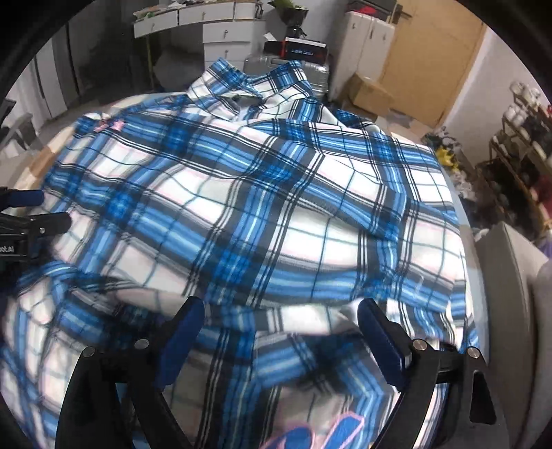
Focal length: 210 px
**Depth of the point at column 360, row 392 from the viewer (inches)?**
About 3.5 inches.

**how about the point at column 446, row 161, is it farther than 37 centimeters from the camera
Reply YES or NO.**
YES.

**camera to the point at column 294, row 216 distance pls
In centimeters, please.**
About 14.7 centimeters.

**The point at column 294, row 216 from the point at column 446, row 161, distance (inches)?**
About 49.4 inches.

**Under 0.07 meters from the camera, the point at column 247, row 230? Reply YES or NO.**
NO.

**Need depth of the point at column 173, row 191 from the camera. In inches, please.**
About 5.7 inches.

